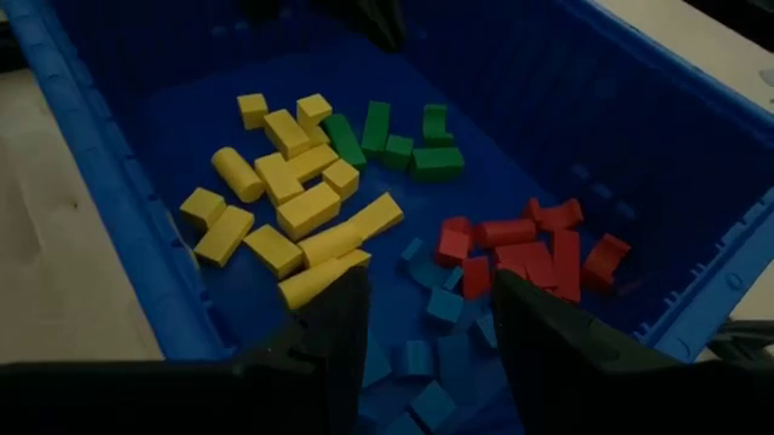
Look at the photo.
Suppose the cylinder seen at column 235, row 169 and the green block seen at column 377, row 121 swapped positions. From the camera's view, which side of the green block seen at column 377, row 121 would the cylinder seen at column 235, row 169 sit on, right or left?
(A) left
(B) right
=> B
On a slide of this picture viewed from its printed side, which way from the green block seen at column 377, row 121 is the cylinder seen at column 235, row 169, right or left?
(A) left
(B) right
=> A
